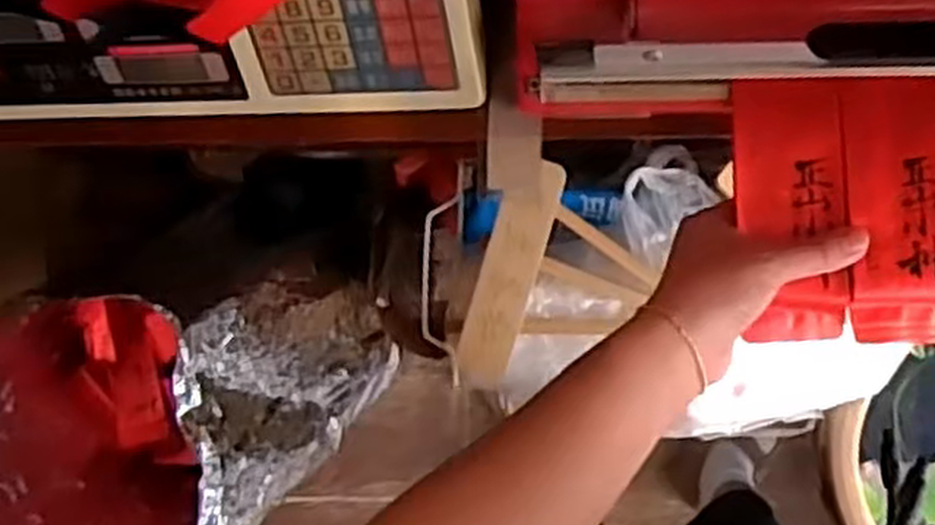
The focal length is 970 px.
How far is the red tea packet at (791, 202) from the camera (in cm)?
49.6
